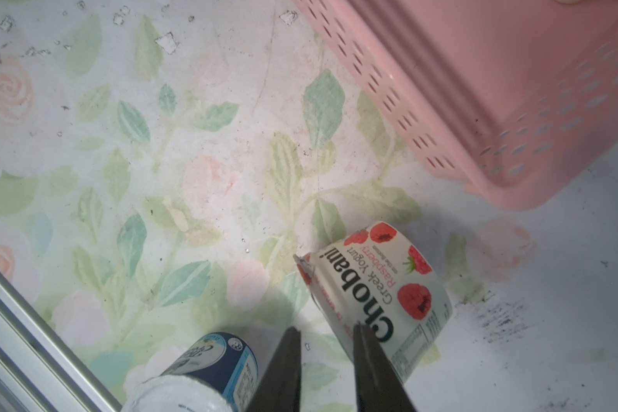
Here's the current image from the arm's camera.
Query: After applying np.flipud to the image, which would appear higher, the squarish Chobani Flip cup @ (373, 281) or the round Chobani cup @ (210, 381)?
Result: the round Chobani cup
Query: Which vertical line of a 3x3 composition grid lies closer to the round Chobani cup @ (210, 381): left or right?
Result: left
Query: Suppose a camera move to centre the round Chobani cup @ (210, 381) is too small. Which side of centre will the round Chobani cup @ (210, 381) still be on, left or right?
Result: left
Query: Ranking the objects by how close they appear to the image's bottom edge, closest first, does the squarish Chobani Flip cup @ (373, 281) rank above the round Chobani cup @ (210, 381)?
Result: no
